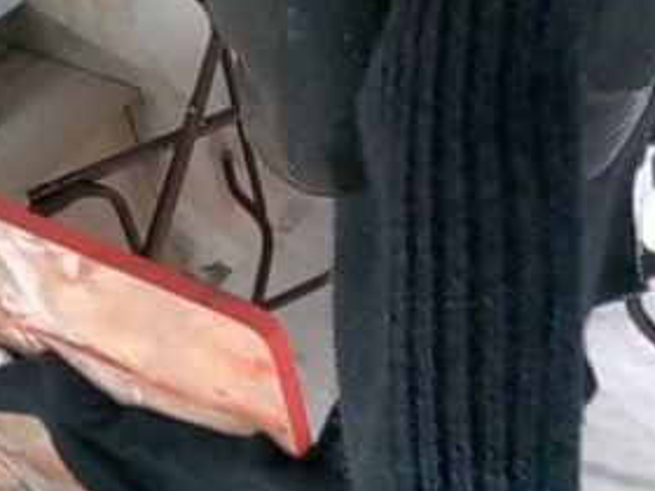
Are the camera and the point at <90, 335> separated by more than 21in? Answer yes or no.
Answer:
Yes.
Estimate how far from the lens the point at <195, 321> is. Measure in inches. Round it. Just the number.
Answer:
28
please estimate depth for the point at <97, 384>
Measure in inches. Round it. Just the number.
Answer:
35
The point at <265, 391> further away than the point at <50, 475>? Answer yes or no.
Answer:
No.
